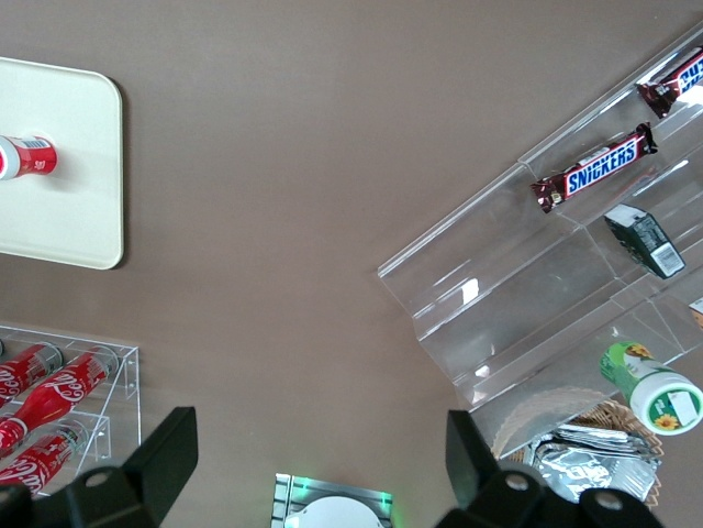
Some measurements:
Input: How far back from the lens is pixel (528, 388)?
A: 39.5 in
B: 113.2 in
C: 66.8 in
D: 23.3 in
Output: D
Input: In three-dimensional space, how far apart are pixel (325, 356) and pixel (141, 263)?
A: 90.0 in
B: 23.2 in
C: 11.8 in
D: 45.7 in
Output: C
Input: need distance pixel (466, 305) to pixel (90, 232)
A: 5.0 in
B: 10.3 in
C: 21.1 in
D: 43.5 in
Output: C
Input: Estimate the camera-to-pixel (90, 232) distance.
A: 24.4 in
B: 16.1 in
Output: A
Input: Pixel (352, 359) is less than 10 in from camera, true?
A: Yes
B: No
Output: B
